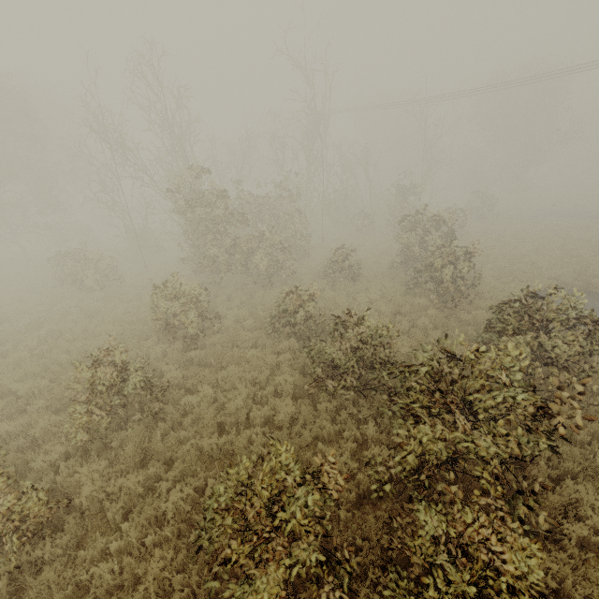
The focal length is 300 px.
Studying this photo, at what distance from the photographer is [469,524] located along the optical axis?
3.90 meters

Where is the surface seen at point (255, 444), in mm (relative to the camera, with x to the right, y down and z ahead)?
(-993, 3229, 6688)

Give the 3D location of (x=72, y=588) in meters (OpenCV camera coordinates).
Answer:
(-3.45, 4.39, 4.55)

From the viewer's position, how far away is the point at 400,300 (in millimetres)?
12664

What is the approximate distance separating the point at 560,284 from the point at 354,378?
43.8ft

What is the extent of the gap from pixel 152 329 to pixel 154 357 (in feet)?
7.40

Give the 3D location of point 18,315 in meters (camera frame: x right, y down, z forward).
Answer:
(-13.17, 0.77, 14.02)

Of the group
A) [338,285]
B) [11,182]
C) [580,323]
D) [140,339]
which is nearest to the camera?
[580,323]

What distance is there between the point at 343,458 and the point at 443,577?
262 cm

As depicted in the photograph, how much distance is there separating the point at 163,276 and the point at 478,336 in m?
17.9

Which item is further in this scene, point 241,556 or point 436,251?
point 436,251

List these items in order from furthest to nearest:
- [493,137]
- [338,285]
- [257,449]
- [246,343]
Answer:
1. [493,137]
2. [338,285]
3. [246,343]
4. [257,449]

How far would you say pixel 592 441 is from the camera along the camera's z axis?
615 centimetres

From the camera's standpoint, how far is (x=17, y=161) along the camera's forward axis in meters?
20.6

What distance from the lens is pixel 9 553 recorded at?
4543 millimetres

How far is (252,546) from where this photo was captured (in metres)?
3.61

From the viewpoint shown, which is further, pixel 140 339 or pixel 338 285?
pixel 338 285

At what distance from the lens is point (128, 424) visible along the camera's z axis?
7.49m

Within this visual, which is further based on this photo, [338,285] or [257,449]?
[338,285]

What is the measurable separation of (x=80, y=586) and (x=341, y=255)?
14724 mm

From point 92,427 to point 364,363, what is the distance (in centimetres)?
699
